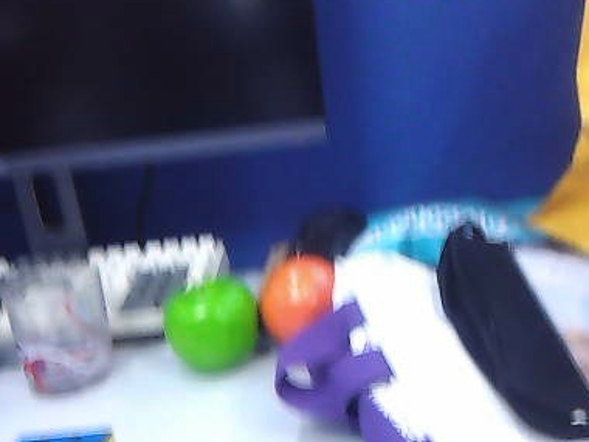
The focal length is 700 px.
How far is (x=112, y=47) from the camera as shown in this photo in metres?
0.621

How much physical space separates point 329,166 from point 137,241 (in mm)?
236

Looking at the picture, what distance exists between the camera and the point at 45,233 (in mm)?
778

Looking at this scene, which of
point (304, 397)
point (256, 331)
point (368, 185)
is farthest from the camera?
point (368, 185)

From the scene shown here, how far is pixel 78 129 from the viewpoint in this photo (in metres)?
0.642

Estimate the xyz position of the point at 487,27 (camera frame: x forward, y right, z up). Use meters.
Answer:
(0.729, 0.196, 0.197)

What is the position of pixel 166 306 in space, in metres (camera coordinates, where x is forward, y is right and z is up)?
(0.650, -0.118, -0.079)

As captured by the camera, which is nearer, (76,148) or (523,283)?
(523,283)

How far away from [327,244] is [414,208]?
0.354 feet

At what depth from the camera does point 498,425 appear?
40.4cm

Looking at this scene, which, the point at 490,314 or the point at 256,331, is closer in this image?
the point at 490,314

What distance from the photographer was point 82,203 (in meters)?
0.794

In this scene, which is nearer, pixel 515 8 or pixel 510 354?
pixel 510 354

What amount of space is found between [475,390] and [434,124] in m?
0.387

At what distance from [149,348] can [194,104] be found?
9.01 inches

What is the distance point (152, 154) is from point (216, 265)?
5.72 inches

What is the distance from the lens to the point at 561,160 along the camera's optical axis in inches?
30.15

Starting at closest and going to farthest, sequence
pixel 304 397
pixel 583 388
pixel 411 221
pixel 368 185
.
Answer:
pixel 583 388 < pixel 304 397 < pixel 411 221 < pixel 368 185

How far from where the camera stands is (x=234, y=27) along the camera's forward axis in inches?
24.28

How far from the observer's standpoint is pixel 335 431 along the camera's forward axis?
0.487 metres

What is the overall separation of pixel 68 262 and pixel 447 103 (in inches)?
17.28

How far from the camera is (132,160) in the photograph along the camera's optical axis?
654 millimetres

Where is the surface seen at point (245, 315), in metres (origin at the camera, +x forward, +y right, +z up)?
(0.577, -0.040, -0.078)
